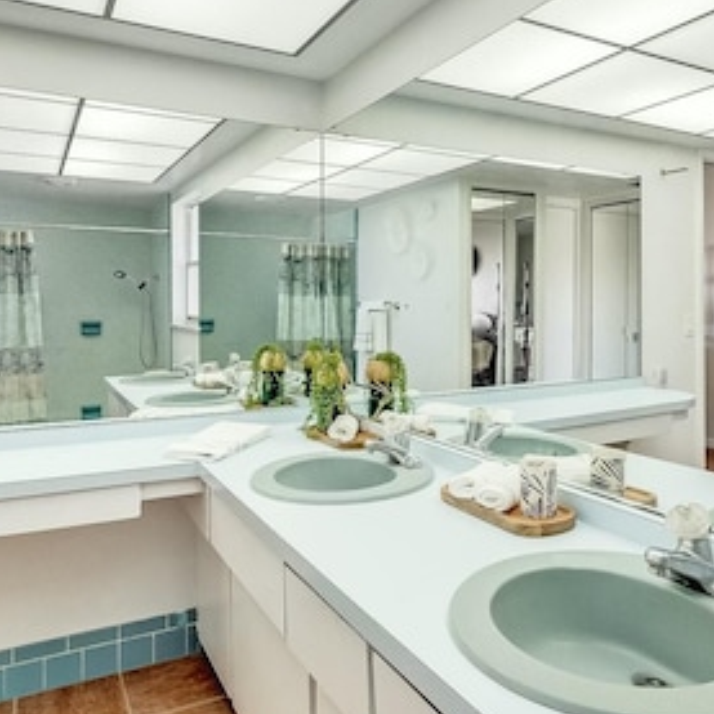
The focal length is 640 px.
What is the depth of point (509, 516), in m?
1.378
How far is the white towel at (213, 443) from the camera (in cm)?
213.3
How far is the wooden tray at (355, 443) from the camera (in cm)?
221.1
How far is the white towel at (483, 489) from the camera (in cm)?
145.5
